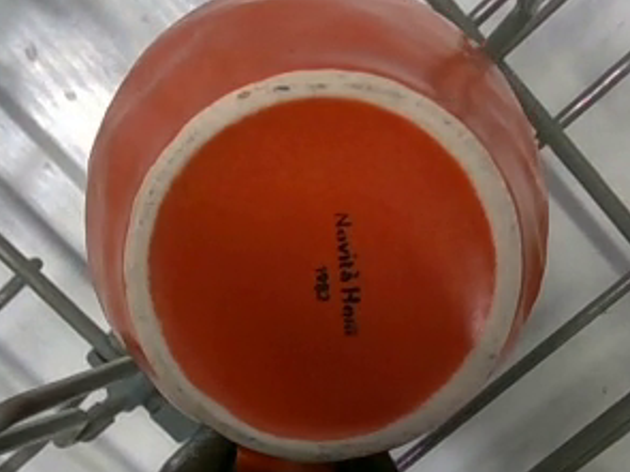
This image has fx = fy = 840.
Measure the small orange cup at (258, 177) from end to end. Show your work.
Physical size ≈ 5.0 cm
Edge pixels: (123, 87), (508, 344)
Size in the image = √((508 - 123)² + (344 - 87)²) = 463 px
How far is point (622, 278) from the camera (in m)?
0.203
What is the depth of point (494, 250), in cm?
7.8
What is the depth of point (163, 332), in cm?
7.8
